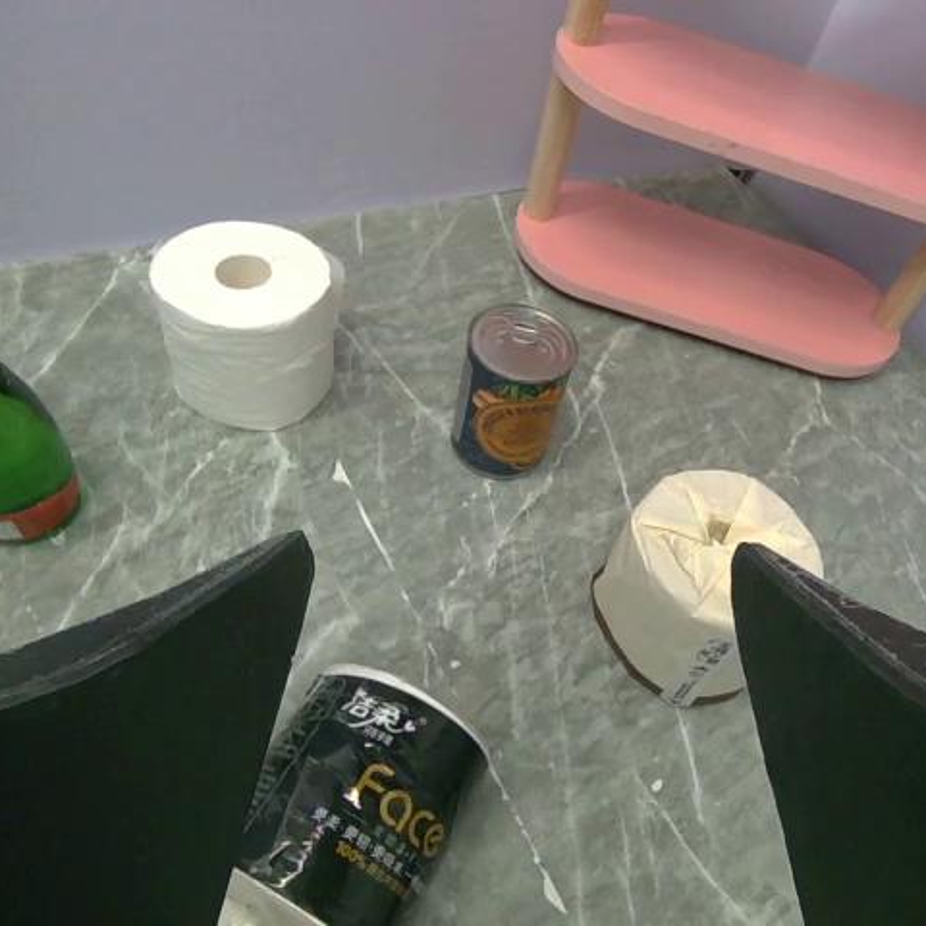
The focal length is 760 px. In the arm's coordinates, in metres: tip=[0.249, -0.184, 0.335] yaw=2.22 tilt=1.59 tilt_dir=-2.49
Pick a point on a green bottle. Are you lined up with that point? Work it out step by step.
Green bottle: pixel (2, 463)
Where the gripper would land if it went straight down: (411, 852)
Error right in the image ≈ -0.243 m
Error up in the image ≈ 0.174 m
Image right, in the arm's axes = (cos(yaw), sin(yaw)) = (cos(2.22), sin(2.22)) = (-0.605, 0.797)
Image up, in the arm's axes = (-sin(yaw), cos(yaw)) = (-0.797, -0.605)
Move = error right × image right + error up × image up = -0.243 × (-0.605, 0.797) + 0.174 × (-0.797, -0.605) = (0.008, -0.299) m
New position = tip + move = (0.249, -0.184) + (0.008, -0.299) = (0.257, -0.483) m
Length of the move = √(0.008² + (-0.299)²) = 0.299 m
Lined up (within 0.02 m)? 0.299 ≥ 0.02, so no
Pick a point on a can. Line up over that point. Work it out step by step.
Can: pixel (521, 352)
Where the gripper would land if it went straight down: (411, 852)
Error right in the image ≈ 0.030 m
Error up in the image ≈ 0.297 m
Image right, in the arm's axes = (cos(yaw), sin(yaw)) = (cos(2.22), sin(2.22)) = (-0.605, 0.797)
Image up, in the arm's axes = (-sin(yaw), cos(yaw)) = (-0.797, -0.605)
Move = error right × image right + error up × image up = 0.030 × (-0.605, 0.797) + 0.297 × (-0.797, -0.605) = (-0.255, -0.156) m
New position = tip + move = (0.249, -0.184) + (-0.255, -0.156) = (-0.006, -0.340) m
Length of the move = √((-0.255)² + (-0.156)²) = 0.299 m
Lined up before moving (within 0.02 m)? 0.299 ≥ 0.02, so no
